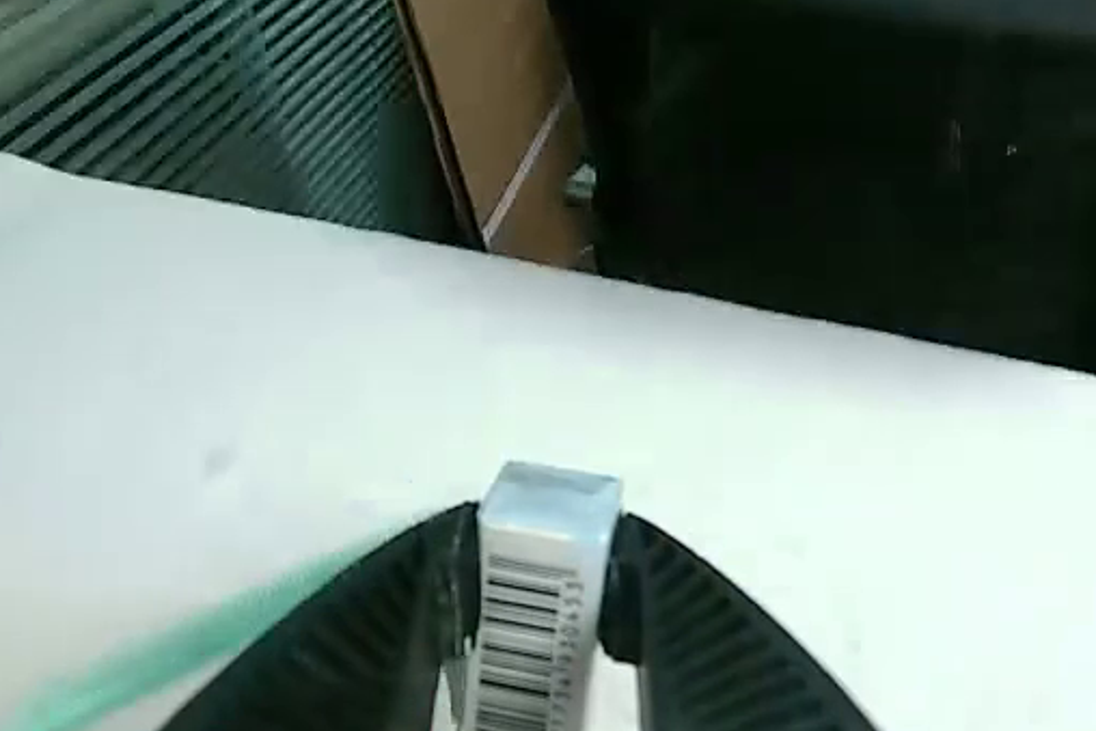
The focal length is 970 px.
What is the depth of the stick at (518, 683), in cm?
13.4
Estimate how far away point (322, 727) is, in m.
0.092
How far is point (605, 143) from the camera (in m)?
0.740
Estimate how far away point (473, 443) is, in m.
0.540
